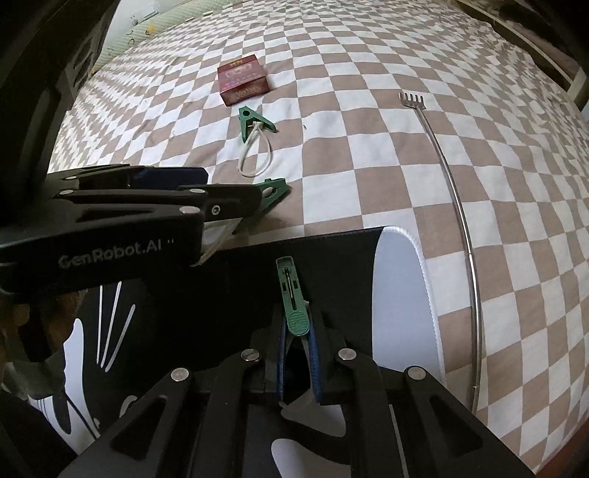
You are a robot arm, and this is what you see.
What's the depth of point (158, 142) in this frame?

20.5 cm

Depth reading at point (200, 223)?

6.7 cm

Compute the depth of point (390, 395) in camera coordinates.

6.1 cm

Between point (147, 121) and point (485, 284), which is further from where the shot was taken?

point (147, 121)

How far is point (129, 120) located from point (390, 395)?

43.2 cm

